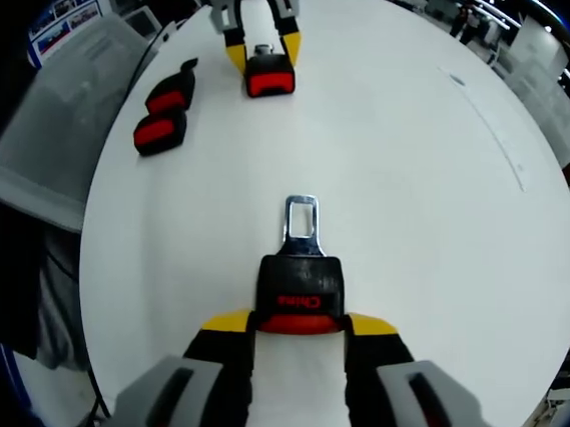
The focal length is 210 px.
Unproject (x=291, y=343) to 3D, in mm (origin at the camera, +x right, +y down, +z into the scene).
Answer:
(4, 84, 119)

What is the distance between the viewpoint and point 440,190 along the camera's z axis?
16.0 cm

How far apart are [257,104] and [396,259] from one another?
194 mm

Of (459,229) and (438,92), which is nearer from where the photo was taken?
(459,229)

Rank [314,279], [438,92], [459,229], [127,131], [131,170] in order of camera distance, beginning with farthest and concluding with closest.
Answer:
[438,92] > [127,131] > [131,170] > [459,229] > [314,279]

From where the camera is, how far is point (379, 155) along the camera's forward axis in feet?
0.566

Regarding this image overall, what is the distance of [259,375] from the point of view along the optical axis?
4.34 inches

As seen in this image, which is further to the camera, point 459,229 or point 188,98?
point 188,98

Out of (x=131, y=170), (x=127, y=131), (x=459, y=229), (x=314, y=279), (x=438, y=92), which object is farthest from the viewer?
(x=438, y=92)

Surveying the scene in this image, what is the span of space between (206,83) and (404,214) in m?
0.269

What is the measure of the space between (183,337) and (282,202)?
4.91 inches

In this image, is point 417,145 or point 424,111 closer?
point 417,145

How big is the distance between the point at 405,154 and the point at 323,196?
0.098 metres

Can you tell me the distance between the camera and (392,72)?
237mm

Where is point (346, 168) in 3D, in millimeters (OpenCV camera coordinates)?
(50, -37, 167)

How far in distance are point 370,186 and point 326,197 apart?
1.54 inches

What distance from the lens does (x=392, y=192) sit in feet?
0.520

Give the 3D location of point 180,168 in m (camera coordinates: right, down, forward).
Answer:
(-0.093, -0.041, 0.171)

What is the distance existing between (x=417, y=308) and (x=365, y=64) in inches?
12.48

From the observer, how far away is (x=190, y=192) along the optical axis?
0.161 meters

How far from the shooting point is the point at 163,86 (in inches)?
7.02

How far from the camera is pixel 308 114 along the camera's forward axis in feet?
0.629

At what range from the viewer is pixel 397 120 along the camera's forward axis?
192 millimetres
